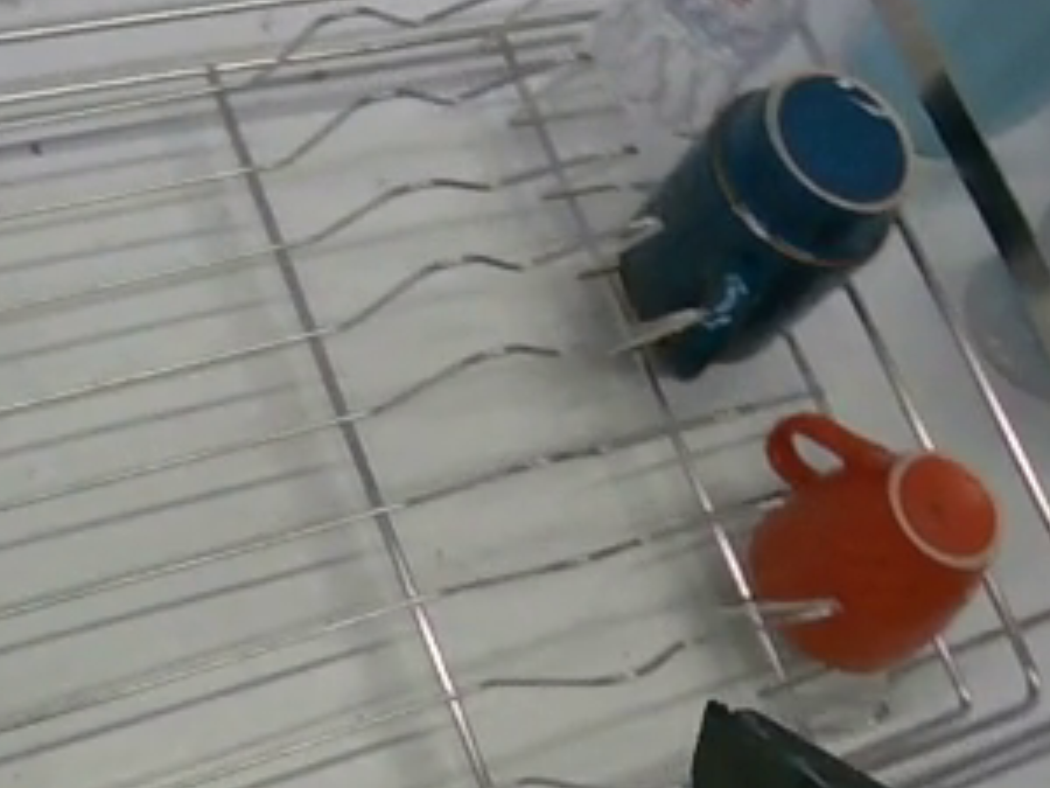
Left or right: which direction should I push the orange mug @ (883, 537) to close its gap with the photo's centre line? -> left
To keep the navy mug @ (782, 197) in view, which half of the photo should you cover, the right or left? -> left
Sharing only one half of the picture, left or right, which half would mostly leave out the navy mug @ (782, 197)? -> left
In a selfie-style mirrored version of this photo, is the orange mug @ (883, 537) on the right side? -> no
